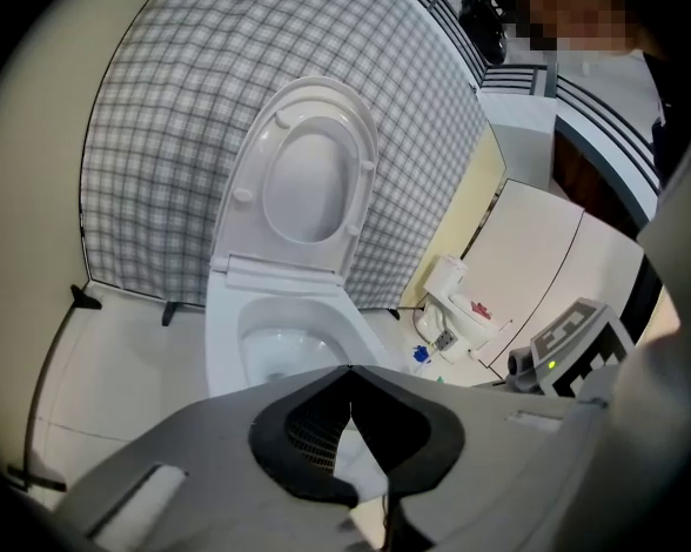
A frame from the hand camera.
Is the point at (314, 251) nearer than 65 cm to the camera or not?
yes
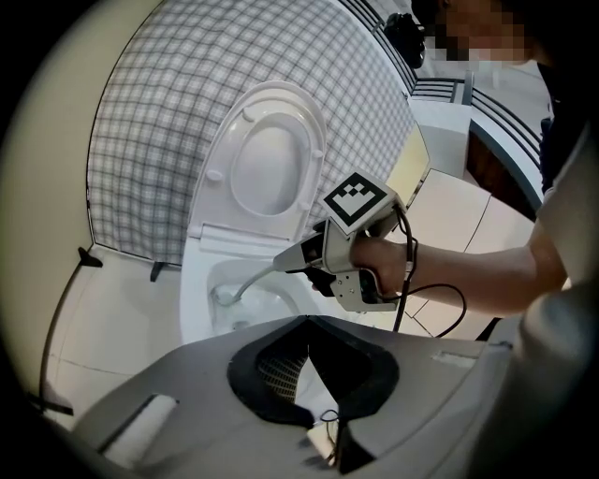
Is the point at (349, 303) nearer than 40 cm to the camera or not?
yes
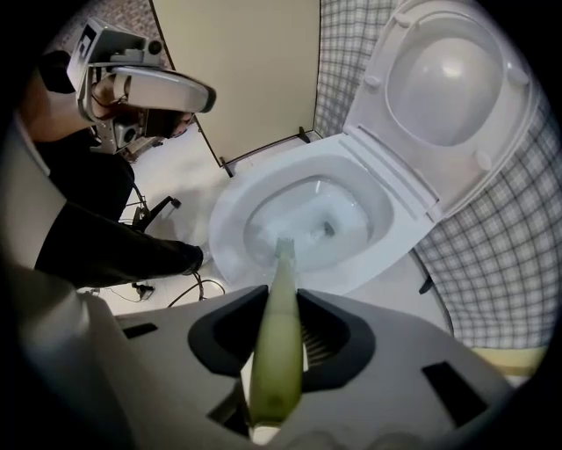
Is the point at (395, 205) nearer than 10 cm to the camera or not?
no
